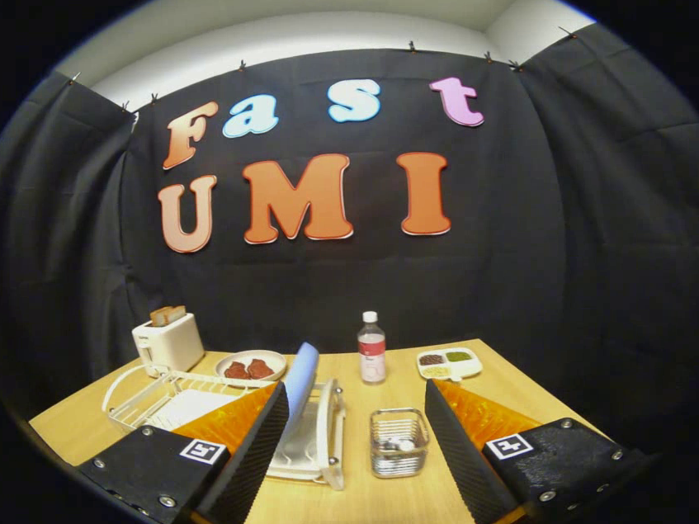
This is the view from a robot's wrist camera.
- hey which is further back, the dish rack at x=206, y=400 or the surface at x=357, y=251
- The surface at x=357, y=251.
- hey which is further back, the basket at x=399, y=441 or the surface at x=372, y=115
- The surface at x=372, y=115.
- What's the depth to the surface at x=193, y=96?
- 81.9 centimetres.
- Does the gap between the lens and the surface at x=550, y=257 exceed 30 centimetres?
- Yes.
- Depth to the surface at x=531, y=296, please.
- 73.9 centimetres.
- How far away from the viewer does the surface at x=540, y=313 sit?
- 73.2 centimetres.
